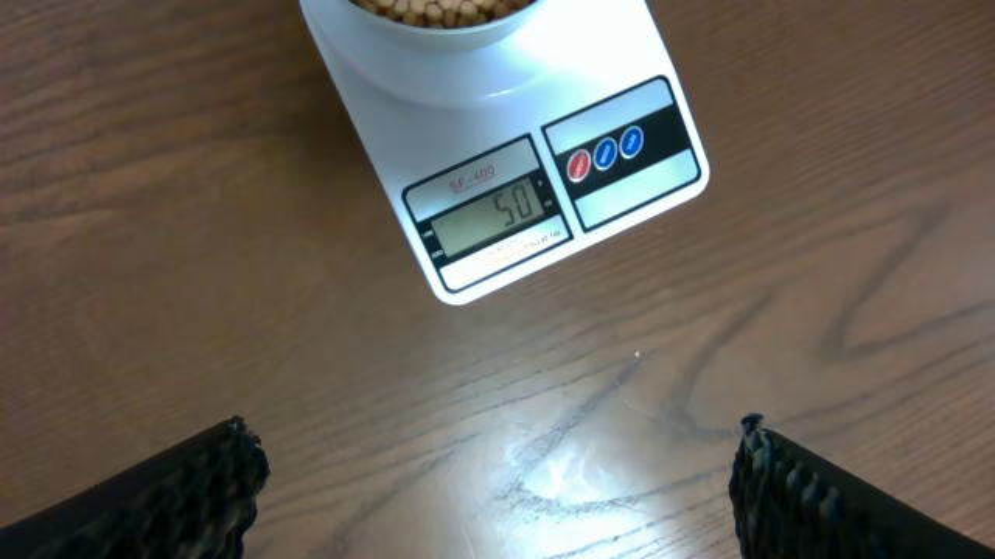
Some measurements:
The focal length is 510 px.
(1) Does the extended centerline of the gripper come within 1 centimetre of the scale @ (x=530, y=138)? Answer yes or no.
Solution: No.
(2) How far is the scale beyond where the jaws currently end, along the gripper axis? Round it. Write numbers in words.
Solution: Seventeen centimetres.
